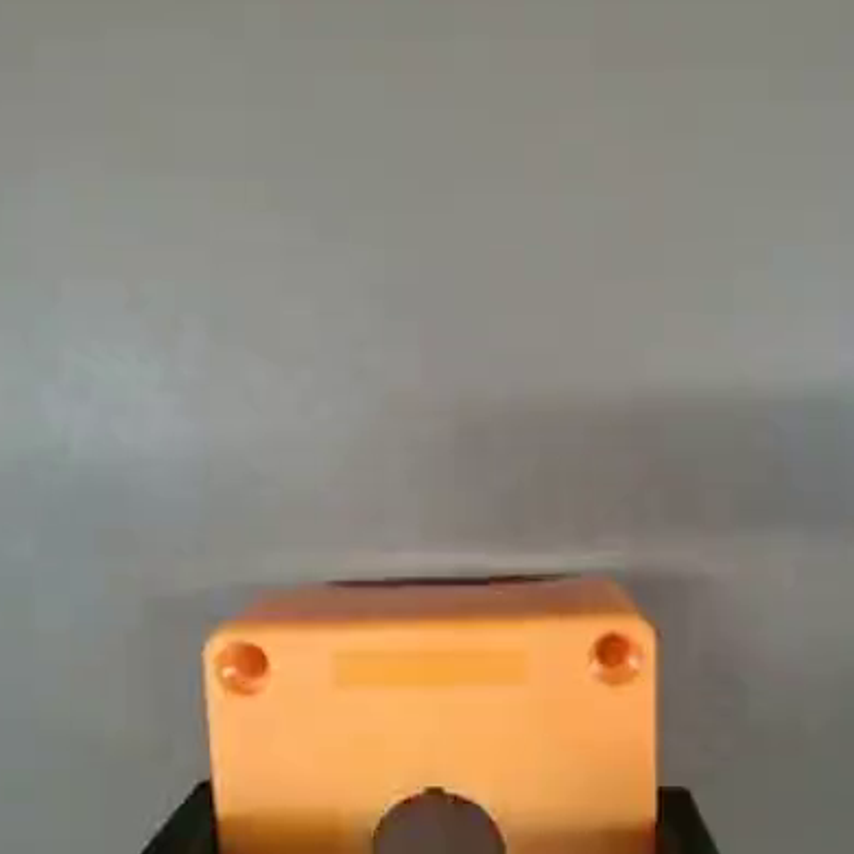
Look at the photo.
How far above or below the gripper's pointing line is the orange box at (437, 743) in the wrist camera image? Up by 2.1 centimetres.
